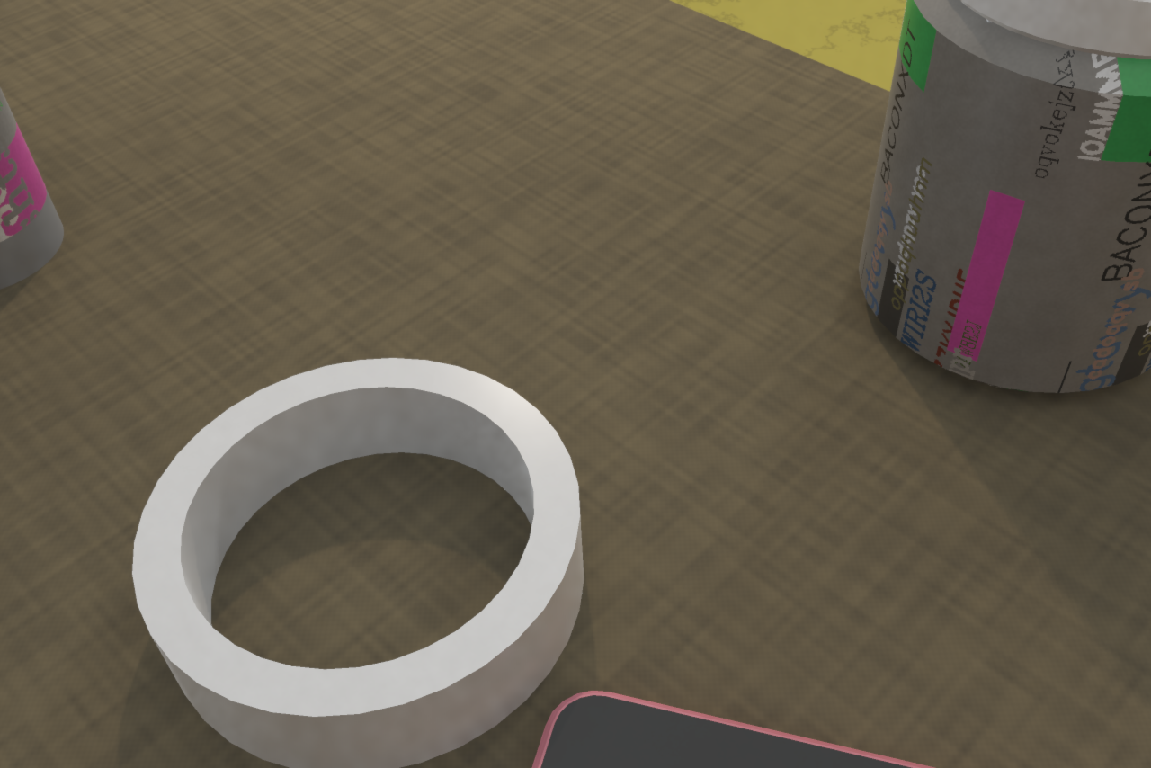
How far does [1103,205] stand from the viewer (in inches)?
9.63

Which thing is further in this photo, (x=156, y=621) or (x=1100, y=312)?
(x=1100, y=312)

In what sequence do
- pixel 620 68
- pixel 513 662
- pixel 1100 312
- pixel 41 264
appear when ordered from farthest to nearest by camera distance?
pixel 620 68 → pixel 41 264 → pixel 1100 312 → pixel 513 662

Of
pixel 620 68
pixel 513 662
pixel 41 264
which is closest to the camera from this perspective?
pixel 513 662

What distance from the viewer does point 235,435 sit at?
262 millimetres

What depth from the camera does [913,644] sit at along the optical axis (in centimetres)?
24.4

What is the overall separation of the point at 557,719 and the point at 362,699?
0.129 feet

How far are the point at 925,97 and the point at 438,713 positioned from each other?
0.563 feet

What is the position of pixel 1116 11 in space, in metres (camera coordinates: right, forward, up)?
(0.105, 0.219, 0.072)

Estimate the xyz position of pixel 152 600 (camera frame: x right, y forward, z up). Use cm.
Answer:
(-8.6, 23.1, -4.4)

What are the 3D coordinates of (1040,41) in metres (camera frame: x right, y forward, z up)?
(0.095, 0.232, 0.070)

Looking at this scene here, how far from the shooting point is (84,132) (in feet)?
1.31

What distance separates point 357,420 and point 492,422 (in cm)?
3.8

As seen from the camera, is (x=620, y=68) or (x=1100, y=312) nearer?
(x=1100, y=312)

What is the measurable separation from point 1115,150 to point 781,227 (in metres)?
0.12

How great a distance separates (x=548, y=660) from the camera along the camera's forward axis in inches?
9.41

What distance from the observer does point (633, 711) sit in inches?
8.93

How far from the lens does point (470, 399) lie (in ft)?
0.88

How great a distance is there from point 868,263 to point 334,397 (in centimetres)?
14.7

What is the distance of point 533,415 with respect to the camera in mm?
263

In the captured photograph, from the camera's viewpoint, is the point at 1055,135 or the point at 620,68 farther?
the point at 620,68

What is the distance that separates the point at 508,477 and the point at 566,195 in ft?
0.40

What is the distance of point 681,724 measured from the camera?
0.22m
